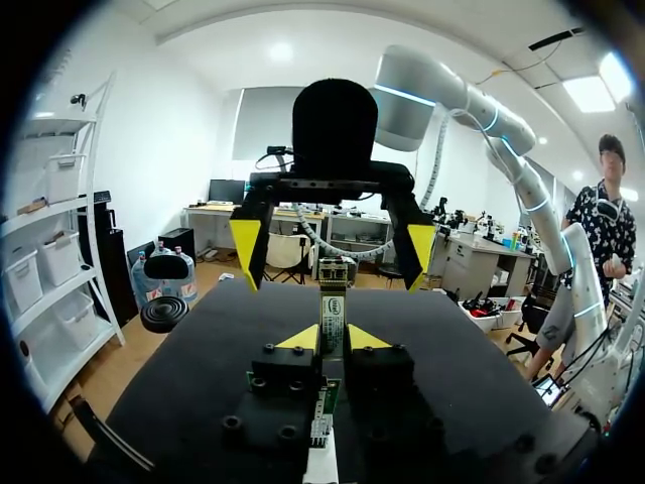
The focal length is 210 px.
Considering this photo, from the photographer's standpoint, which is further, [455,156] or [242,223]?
[455,156]

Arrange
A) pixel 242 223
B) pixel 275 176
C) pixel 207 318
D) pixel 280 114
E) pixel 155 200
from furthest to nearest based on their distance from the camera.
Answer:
pixel 280 114, pixel 155 200, pixel 207 318, pixel 275 176, pixel 242 223

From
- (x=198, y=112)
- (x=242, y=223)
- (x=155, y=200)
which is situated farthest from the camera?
(x=198, y=112)

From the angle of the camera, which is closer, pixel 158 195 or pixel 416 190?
pixel 158 195

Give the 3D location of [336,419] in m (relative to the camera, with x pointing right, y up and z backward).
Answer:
(0.005, -0.222, -0.205)

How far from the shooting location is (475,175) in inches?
103.74

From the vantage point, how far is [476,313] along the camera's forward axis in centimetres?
145.0

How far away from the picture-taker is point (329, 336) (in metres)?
0.107

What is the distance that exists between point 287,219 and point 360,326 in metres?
1.954

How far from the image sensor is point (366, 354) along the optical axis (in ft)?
0.273

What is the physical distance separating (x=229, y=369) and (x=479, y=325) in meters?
1.878

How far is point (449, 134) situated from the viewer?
2530 millimetres

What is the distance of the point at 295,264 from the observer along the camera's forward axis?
5.777 ft

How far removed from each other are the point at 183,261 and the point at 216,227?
2186 millimetres

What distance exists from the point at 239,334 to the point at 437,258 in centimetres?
254.2

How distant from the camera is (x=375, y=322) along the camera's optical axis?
442 millimetres

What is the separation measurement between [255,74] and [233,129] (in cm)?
93.2

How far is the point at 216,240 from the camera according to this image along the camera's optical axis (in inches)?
118.47

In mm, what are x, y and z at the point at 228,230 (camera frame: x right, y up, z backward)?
(-1591, 249, -2972)

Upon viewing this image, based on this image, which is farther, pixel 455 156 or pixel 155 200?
pixel 455 156

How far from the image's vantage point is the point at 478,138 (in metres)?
2.495

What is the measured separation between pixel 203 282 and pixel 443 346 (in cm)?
229.6

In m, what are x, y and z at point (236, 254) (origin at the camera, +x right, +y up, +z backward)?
(-1.418, -0.117, -2.917)
